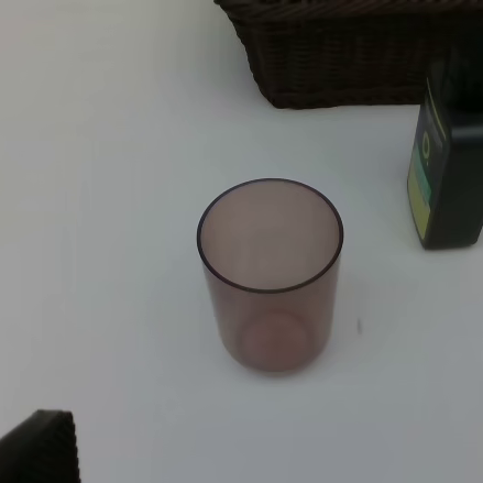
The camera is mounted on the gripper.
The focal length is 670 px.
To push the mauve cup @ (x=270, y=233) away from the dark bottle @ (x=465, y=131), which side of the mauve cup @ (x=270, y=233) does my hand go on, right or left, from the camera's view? Right
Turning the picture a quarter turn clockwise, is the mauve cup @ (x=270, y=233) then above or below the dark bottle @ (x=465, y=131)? Above
